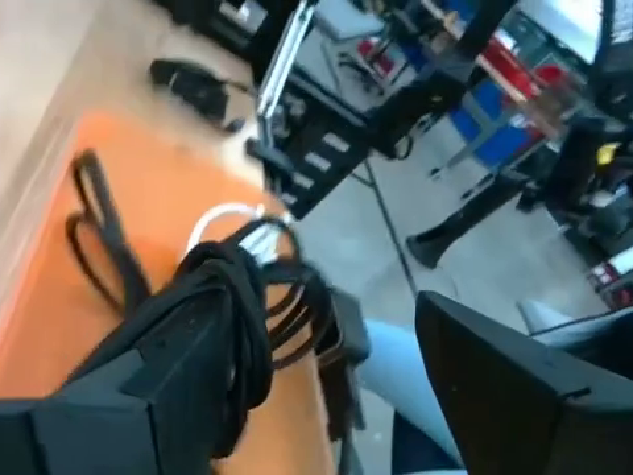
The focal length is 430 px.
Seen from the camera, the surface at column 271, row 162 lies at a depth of 42.4 cm.
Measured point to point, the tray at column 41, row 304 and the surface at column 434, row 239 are 264.9 cm apart.
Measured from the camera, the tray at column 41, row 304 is 19.4 cm away.
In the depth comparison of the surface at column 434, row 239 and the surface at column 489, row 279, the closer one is the surface at column 434, row 239.
